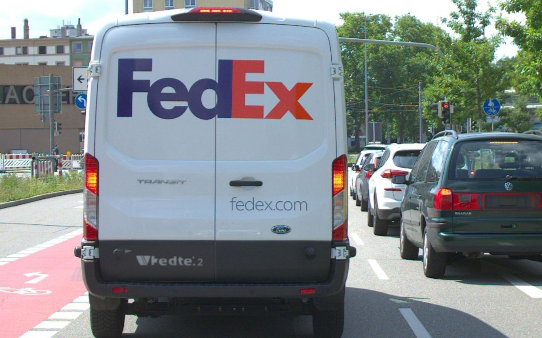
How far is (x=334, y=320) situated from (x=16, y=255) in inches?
390

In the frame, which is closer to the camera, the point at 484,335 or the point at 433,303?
the point at 484,335

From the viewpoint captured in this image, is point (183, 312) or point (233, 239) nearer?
point (233, 239)

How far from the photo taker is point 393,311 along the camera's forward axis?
13230mm

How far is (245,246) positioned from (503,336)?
2.73 metres

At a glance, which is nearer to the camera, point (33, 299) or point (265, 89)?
point (265, 89)

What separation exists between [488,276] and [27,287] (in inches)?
217

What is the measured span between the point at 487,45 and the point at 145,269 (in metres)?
28.8

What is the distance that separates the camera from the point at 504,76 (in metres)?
38.4

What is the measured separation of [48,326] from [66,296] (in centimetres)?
249

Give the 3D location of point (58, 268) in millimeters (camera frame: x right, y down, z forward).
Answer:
(-2683, 1251, 17499)

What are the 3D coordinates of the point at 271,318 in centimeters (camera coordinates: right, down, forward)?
(0, 117, 1092)

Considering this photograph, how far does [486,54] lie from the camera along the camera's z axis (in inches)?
1484

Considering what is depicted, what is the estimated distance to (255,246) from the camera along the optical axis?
32.2 feet

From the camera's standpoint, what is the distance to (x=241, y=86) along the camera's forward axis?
390 inches

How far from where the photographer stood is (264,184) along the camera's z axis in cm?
986

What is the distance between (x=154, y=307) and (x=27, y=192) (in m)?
26.3

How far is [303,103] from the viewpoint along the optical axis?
993cm

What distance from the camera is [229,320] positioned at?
1094 centimetres

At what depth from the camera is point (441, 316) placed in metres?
12.7

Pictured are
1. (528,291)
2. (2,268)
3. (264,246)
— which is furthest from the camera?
(2,268)

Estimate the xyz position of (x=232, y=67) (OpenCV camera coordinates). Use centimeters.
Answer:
(-28, -72, 991)

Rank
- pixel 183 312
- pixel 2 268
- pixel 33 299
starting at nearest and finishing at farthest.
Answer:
1. pixel 183 312
2. pixel 33 299
3. pixel 2 268
